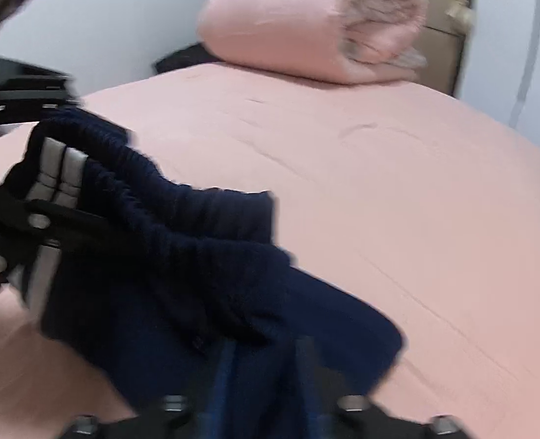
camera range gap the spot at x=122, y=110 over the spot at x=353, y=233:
31cm.
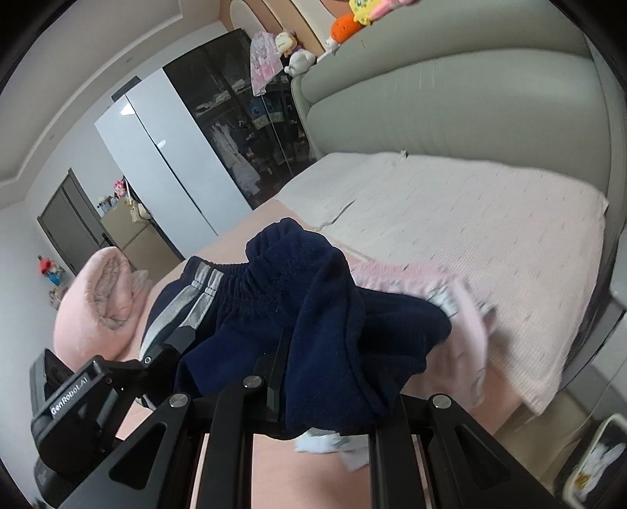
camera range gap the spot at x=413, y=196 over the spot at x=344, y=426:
48cm.
